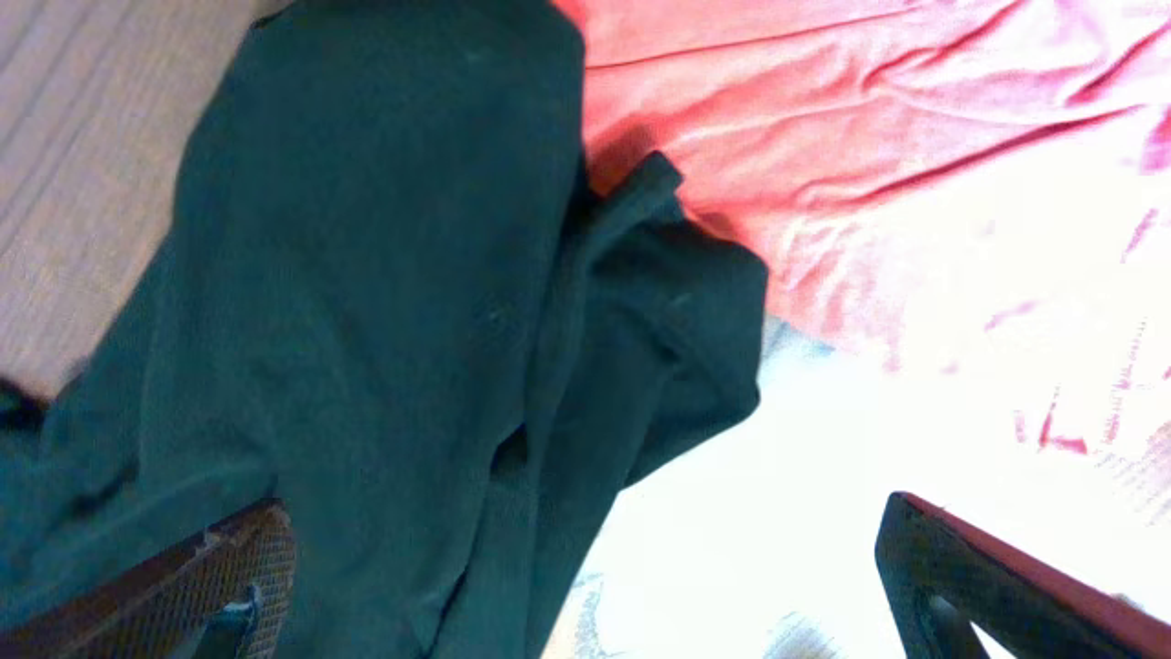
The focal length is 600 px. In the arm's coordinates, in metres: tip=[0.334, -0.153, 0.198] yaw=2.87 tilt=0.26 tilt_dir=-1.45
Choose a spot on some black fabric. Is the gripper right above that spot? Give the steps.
Black fabric: at (429, 341)
Spot straight below the gripper: (623, 326)
Gap right in the image ≈ -0.101 m
Gap up in the image ≈ -0.013 m
Image right, in the arm's axes = (cos(yaw), sin(yaw)) = (cos(2.87), sin(2.87)) = (-0.963, 0.268)
Image up, in the arm's axes = (-sin(yaw), cos(yaw)) = (-0.268, -0.963)
Move = gap right * image right + gap up * image up = -0.101 * (-0.963, 0.268) + (-0.013) * (-0.268, -0.963) = (0.101, -0.015) m
Target = tip + move = (0.334, -0.153) + (0.101, -0.015) = (0.435, -0.168) m
Distance to move = sqrt(0.101^2 + (-0.015)^2) = 0.102 m
Lined up (within 0.02 m)? 0.102 >= 0.02, so no
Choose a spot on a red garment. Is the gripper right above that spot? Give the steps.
Red garment: at (917, 143)
Spot straight below the gripper: (623, 326)
Gap right in the image ≈ 0.128 m
Gap up in the image ≈ 0.084 m
Image right, in the arm's axes = (cos(yaw), sin(yaw)) = (cos(2.87), sin(2.87)) = (-0.963, 0.268)
Image up, in the arm's axes = (-sin(yaw), cos(yaw)) = (-0.268, -0.963)
Move = gap right * image right + gap up * image up = 0.128 * (-0.963, 0.268) + 0.084 * (-0.268, -0.963) = (-0.146, -0.047) m
Target = tip + move = (0.334, -0.153) + (-0.146, -0.047) = (0.188, -0.200) m
Distance to move = sqrt((-0.146)^2 + (-0.047)^2) = 0.153 m
Lined up (within 0.02 m)? 0.153 >= 0.02, so no
